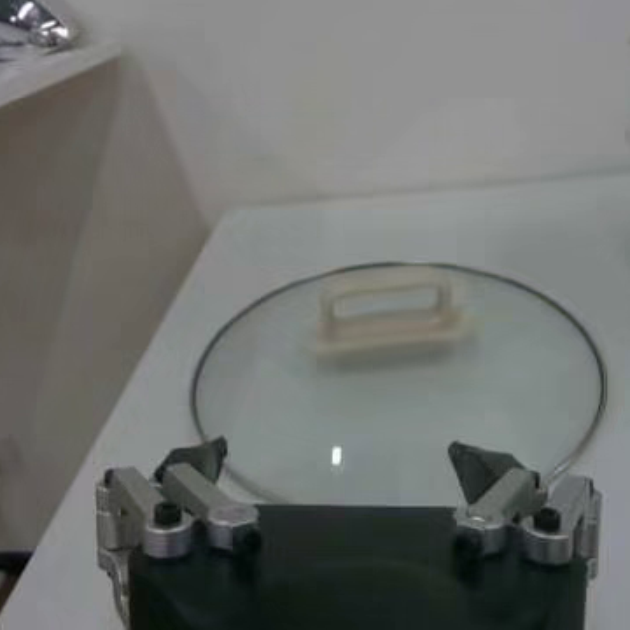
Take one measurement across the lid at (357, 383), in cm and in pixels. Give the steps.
True span ≈ 27.4 cm
Endpoints: (195, 380), (604, 388)
Span in pixels = √((604 − 195)² + (388 − 380)²) = 409 px
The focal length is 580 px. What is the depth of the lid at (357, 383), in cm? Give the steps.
Depth = focal length × true span / span in pixels = 580 × 27.4 / 409 = 38.9 cm
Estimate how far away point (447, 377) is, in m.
0.387
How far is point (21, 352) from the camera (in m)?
0.851
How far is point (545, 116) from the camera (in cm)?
61.5
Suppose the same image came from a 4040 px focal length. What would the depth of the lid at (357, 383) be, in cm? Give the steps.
Depth = focal length × true span / span in pixels = 4040 × 27.4 / 409 = 270.7 cm
